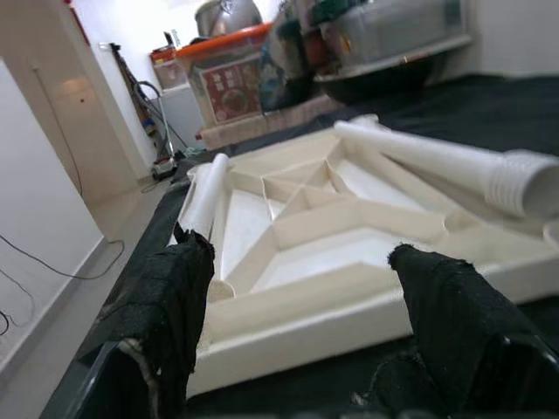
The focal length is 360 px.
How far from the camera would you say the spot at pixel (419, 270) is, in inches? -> 3.5 in.
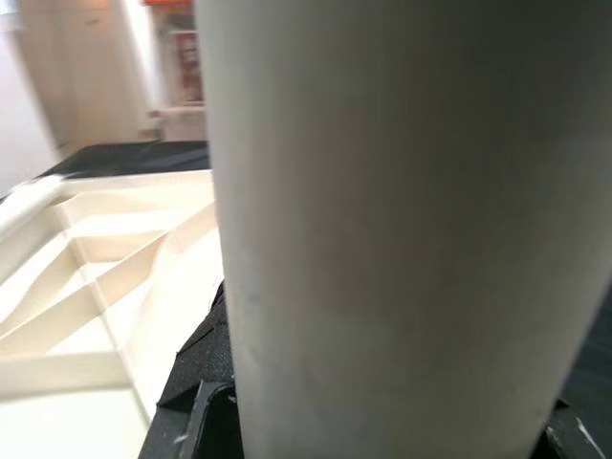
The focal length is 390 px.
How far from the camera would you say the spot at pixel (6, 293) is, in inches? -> 11.2 in.
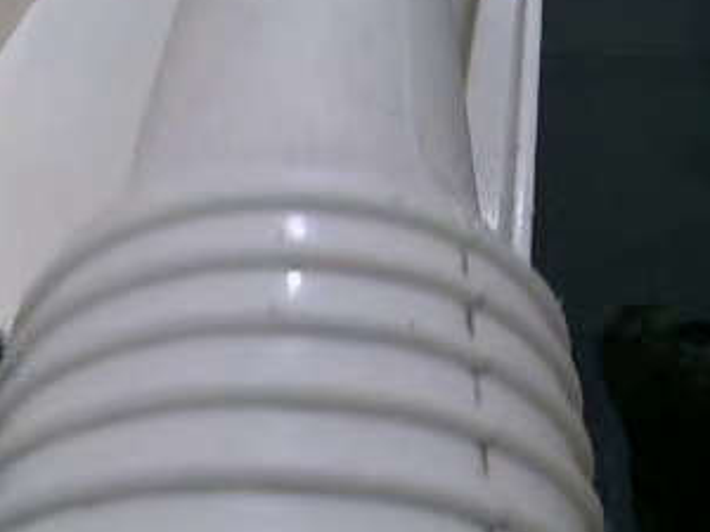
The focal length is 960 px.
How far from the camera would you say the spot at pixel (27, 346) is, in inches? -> 2.8 in.
